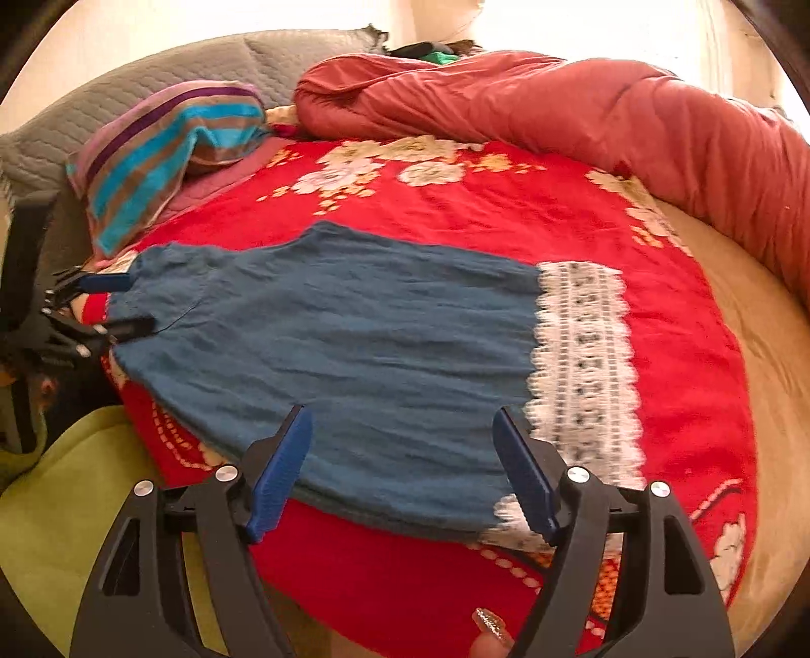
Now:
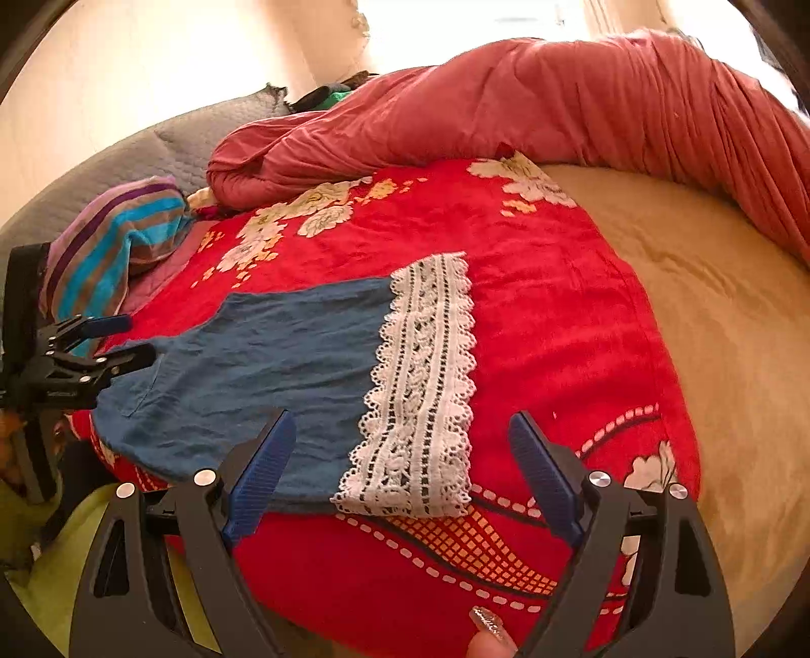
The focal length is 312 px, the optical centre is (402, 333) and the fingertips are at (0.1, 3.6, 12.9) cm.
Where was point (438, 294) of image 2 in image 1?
[598, 309]
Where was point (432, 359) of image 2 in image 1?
[603, 385]
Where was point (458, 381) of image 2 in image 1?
[626, 418]
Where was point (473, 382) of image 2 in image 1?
[640, 423]
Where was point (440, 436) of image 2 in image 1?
[621, 479]
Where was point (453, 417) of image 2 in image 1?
[630, 461]
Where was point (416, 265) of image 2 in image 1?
[569, 265]
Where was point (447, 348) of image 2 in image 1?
[617, 378]
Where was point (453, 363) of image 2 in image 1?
[621, 396]
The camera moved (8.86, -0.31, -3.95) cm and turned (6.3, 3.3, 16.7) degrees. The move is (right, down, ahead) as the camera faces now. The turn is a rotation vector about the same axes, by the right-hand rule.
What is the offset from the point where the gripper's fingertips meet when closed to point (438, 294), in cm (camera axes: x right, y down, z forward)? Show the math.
Same point in image 1: (598, 309)
Lens distortion: too large to triangulate
Depth: about 23.4 cm
Right of the camera = (x - centre x) * depth / focal length = (438 - 402) * 23.4 / 312 = 2.7 cm
Down from the camera = (y - centre y) * depth / focal length = (294 - 333) * 23.4 / 312 = -2.9 cm
Offset = (right, down, depth) - fingertips = (2.7, -2.9, 23.4) - (0.1, 3.6, 12.9) = (2.6, -6.5, 10.5) cm
Would the fingertips close on that exact spot? no
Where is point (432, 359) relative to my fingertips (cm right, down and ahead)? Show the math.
Same point in image 1: (603, 385)
Lens distortion: too large to triangulate
Depth: about 18.8 cm
Right of the camera = (x - centre x) * depth / focal length = (432 - 402) * 18.8 / 312 = 1.8 cm
Down from the camera = (y - centre y) * depth / focal length = (359 - 333) * 18.8 / 312 = 1.6 cm
Offset = (right, down, depth) - fingertips = (1.8, 1.6, 18.8) - (0.1, 3.6, 12.9) = (1.7, -2.0, 5.9) cm
Would the fingertips close on that exact spot? no
